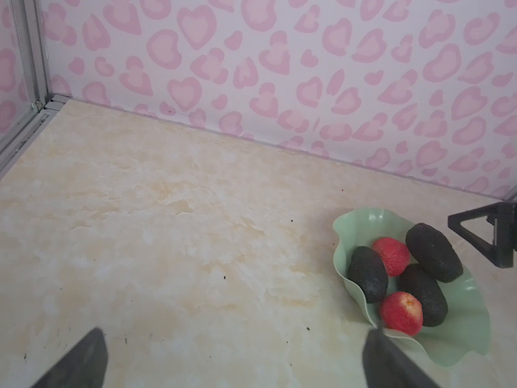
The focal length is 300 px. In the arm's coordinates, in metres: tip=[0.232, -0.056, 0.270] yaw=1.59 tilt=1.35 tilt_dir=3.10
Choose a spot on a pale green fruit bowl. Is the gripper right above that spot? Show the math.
Pale green fruit bowl: at (462, 339)
Spot straight below the gripper: below the picture
Error right in the picture ≈ 0.373 m
Error up in the picture ≈ 0.130 m
Picture right, in the arm's axes = (cos(yaw), sin(yaw)) = (cos(1.59), sin(1.59)) = (-0.019, 1.000)
Picture up, in the arm's axes = (-sin(yaw), cos(yaw)) = (-1.000, -0.019)
Move = error right × picture right + error up × picture up = 0.373 × (-0.019, 1.000) + 0.130 × (-1.000, -0.019) = (-0.137, 0.371) m
Target = tip + move = (0.232, -0.056) + (-0.137, 0.371) = (0.095, 0.315) m
Distance to move = √((-0.137)² + 0.371²) = 0.395 m
Lined up (within 0.02 m)? 0.395 ≥ 0.02, so no
